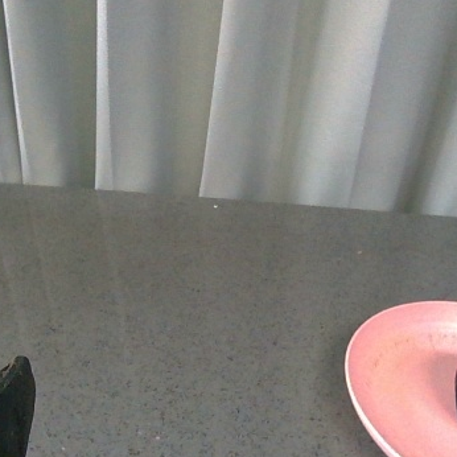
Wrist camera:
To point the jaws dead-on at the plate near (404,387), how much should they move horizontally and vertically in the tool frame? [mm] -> Shift 164 mm to the right and 227 mm down.
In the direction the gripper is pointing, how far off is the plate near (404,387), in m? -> That'd be 0.243 m.
